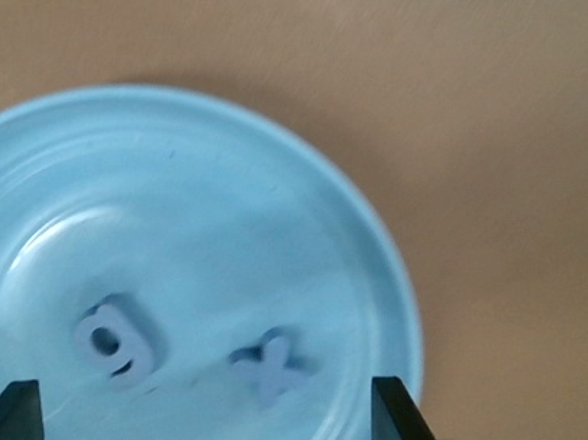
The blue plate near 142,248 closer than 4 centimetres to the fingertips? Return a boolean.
False

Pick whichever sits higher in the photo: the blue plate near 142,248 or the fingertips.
The blue plate near 142,248

